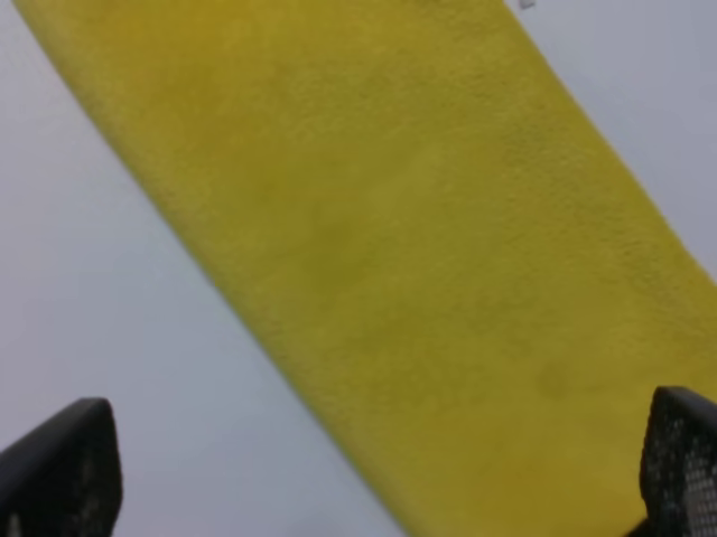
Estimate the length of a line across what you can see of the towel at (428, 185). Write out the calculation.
Actual span ≈ 14.4 cm
Opposite edges: (245, 322), (562, 86)
Apparent span = √((562 − 245)² + (322 − 86)²) = 395 px
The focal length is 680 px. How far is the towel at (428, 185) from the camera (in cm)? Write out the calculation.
Depth = focal length × actual span ÷ apparent span = 680 × 14.4 ÷ 395 = 24.8 cm
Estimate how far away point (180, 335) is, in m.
0.25
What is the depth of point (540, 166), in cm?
24.9
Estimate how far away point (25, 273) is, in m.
0.25
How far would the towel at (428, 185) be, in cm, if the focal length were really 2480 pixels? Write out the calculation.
Depth = focal length × actual span ÷ apparent span = 2480 × 14.4 ÷ 395 = 90.4 cm
